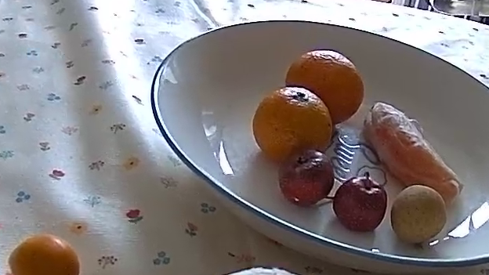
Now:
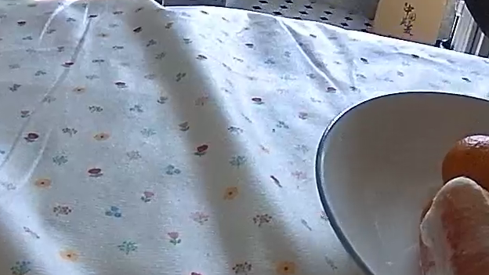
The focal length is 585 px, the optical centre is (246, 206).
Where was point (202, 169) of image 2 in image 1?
[78, 95]
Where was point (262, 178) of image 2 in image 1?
[124, 97]
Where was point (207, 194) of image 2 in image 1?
[79, 114]
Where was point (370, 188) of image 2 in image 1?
[214, 99]
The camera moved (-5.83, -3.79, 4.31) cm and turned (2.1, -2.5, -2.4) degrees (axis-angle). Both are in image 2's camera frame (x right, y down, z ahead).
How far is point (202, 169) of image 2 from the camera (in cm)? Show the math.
In image 1: (78, 95)
Lens distortion: too large to triangulate
Depth by eye ≈ 28.5 cm
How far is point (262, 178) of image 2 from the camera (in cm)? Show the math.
In image 1: (124, 97)
Lens distortion: small
With the camera's turn undone = (124, 97) rotated by (-2.1, 2.5, 2.4) degrees = (155, 115)
Parallax in x = 155 - 262 = -107 px
Pixels from centre = 155 - 246 = -91 px
Depth = (focal length × move right - pixels from centre × move ahead) / parallax = (585 × (-5.83) - (-91) × 4.31) / (-107) = (-3410.55 - (-392.21)) / (-107) = -3018.34 / (-107) = 28.2 cm
